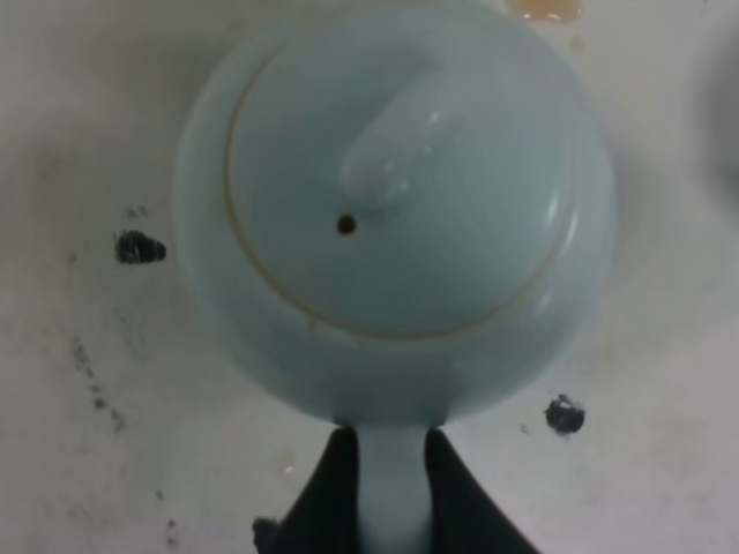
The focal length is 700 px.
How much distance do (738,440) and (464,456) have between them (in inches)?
2.79

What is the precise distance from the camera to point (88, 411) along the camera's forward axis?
17.0cm

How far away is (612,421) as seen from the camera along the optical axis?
17.9cm

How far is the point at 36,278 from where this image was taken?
0.553 feet

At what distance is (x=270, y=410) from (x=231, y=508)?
0.085 feet

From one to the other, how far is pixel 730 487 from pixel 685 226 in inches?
2.68

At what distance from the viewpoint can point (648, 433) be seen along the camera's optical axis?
7.08 inches

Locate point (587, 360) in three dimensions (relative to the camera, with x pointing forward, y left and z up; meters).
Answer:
(0.178, -0.055, -0.022)

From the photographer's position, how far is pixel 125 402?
0.561ft

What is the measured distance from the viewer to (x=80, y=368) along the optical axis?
17.0 centimetres

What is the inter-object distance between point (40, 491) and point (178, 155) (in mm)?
87

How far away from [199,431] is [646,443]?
11.2 centimetres

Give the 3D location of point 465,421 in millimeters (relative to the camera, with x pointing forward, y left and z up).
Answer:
(177, -24, -37)

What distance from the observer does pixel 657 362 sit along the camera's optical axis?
0.588 feet

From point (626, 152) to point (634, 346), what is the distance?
49mm

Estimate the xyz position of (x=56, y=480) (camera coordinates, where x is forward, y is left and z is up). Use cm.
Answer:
(17.1, 7.5, -5.0)

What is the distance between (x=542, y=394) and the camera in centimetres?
17.8

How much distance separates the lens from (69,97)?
0.548 feet
